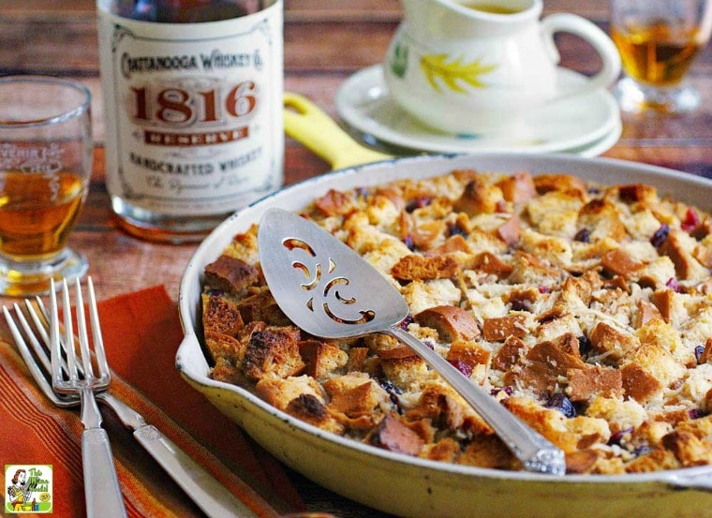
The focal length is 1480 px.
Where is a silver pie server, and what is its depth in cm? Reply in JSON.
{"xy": [364, 310], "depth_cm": 77.1}
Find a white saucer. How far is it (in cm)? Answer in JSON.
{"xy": [524, 135], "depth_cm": 110.5}
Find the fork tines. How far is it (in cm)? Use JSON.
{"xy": [67, 342], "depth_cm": 78.0}
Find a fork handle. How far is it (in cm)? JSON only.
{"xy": [192, 477], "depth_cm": 70.3}
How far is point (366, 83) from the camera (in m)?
1.202
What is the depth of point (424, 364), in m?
0.735
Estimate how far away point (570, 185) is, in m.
0.908
